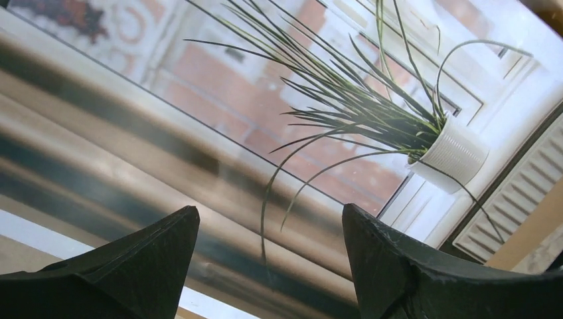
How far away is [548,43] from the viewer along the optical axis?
188 millimetres

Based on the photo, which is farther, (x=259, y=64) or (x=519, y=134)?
(x=519, y=134)

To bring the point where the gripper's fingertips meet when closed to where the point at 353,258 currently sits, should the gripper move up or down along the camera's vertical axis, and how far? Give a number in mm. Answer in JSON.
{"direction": "down", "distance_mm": 18}

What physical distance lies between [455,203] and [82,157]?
263 millimetres

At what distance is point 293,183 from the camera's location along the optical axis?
198mm

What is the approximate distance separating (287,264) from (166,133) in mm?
128

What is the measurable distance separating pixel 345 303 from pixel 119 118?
0.215 metres

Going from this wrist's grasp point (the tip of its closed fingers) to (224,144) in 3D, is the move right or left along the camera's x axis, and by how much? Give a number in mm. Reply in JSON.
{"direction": "left", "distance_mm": 32}

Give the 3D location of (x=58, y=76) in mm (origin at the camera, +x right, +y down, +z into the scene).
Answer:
(-133, -50, 164)

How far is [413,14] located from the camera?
0.176m

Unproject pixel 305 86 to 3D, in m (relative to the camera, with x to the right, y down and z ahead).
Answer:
(0.013, -0.048, 0.181)

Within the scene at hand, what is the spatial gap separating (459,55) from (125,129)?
22.0 centimetres

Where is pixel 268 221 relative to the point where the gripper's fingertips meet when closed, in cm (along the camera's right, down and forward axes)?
(-0.5, 1.7, 5.6)

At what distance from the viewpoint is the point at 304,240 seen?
0.694ft

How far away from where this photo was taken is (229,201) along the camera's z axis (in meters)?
0.197

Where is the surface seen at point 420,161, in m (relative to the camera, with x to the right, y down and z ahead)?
(0.096, -0.001, 0.203)

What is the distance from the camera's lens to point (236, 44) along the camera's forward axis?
6.69 inches

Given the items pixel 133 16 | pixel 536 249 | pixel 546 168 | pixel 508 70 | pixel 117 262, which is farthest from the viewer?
pixel 536 249

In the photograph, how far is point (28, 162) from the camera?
0.576ft

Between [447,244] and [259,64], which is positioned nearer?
[259,64]

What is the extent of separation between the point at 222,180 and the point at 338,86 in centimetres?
9.8

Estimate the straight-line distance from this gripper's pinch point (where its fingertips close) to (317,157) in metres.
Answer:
0.061

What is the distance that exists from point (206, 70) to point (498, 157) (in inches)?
8.44

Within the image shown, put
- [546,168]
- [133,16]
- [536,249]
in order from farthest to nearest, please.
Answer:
[536,249] > [546,168] > [133,16]

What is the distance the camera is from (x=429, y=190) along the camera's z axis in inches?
8.28

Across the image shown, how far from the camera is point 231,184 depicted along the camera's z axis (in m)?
0.194

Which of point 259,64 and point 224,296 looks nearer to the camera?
point 259,64
